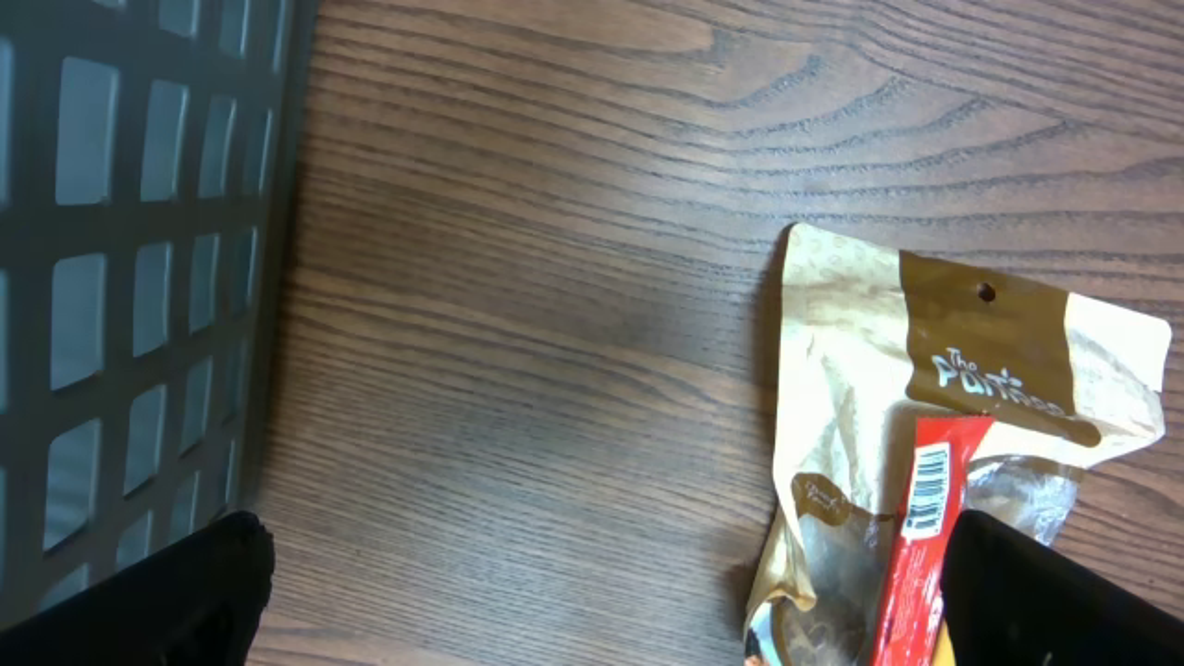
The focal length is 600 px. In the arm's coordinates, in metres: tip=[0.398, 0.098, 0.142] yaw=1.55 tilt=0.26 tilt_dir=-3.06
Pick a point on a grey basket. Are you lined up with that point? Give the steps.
Grey basket: pixel (150, 84)
Spot straight below the gripper: (603, 345)
Offset right in the picture ≈ -0.107 m
Offset up in the picture ≈ 0.081 m
Picture right, in the arm's axes = (cos(yaw), sin(yaw)) = (cos(1.55), sin(1.55)) = (0.021, 1.000)
Picture up, in the arm's axes = (-sin(yaw), cos(yaw)) = (-1.000, 0.021)
Move = offset right × picture right + offset up × picture up = -0.107 × (0.021, 1.000) + 0.081 × (-1.000, 0.021) = (-0.083, -0.105) m
Goal = tip + move = (0.398, 0.098) + (-0.083, -0.105) = (0.315, -0.007) m
Distance to move = √((-0.083)² + (-0.105)²) = 0.134 m
Lined up (within 0.02 m)? 0.134 ≥ 0.02, so no
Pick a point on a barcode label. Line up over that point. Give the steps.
Barcode label: pixel (931, 463)
Spot straight below the gripper: (603, 345)
Offset right in the picture ≈ 0.110 m
Offset up in the picture ≈ -0.027 m
Picture right, in the arm's axes = (cos(yaw), sin(yaw)) = (cos(1.55), sin(1.55)) = (0.021, 1.000)
Picture up, in the arm's axes = (-sin(yaw), cos(yaw)) = (-1.000, 0.021)
Move = offset right × picture right + offset up × picture up = 0.110 × (0.021, 1.000) + (-0.027) × (-1.000, 0.021) = (0.029, 0.109) m
Goal = tip + move = (0.398, 0.098) + (0.029, 0.109) = (0.427, 0.207) m
Distance to move = √(0.029² + 0.109²) = 0.113 m
Already lined up (within 0.02 m)? 0.113 ≥ 0.02, so no
